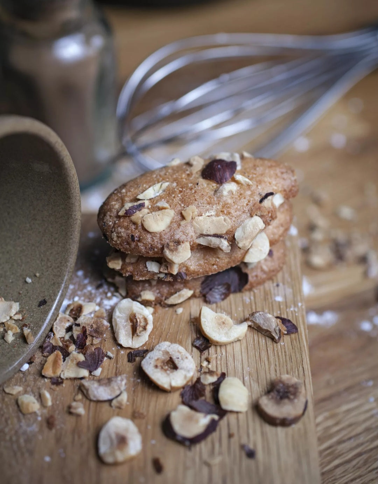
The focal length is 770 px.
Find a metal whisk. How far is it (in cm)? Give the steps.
Position in the image: (239, 91)
Edges: (121, 124), (376, 54)
Apparent size = √((376 − 121)² + (124 − 54)²) = 264 px
Real size ≈ 13.0 cm
Distance = focal length × real size ÷ apparent size = 770 × 13.0 ÷ 264 = 37.9 cm
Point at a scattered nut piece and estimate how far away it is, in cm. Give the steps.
Position in the image: (189, 425)
Edges: (162, 426), (217, 424)
Apparent size = √((217 − 162)² + (426 − 424)²) = 55 px
Real size ≈ 1.4 cm
Distance = focal length × real size ÷ apparent size = 770 × 1.4 ÷ 55 = 19.6 cm
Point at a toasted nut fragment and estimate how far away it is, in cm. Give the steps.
Position in the image: (169, 366)
Edges: (145, 357), (193, 375)
Apparent size = √((193 − 145)² + (375 − 357)²) = 51 px
Real size ≈ 1.4 cm
Distance = focal length × real size ÷ apparent size = 770 × 1.4 ÷ 51 = 21.1 cm
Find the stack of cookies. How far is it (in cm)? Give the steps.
Position in the image: (199, 228)
Edges: (108, 257), (296, 193)
Apparent size = √((296 − 108)² + (257 − 193)²) = 199 px
Real size ≈ 5.8 cm
Distance = focal length × real size ÷ apparent size = 770 × 5.8 ÷ 199 = 22.4 cm
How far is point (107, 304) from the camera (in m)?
0.231
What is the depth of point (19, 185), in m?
0.220
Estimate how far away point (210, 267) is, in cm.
22.1
